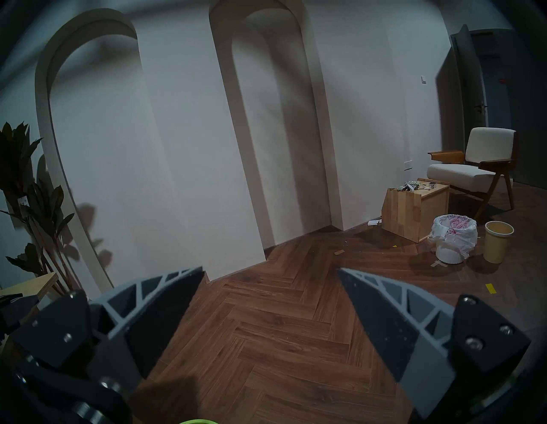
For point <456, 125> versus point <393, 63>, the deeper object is point <456, 125>.
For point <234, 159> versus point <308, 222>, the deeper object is point <308, 222>.
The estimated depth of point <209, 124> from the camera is 5 ft.
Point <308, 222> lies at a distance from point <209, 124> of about 4 ft.
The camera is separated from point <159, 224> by 5 ft.
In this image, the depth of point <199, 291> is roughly 5 ft.
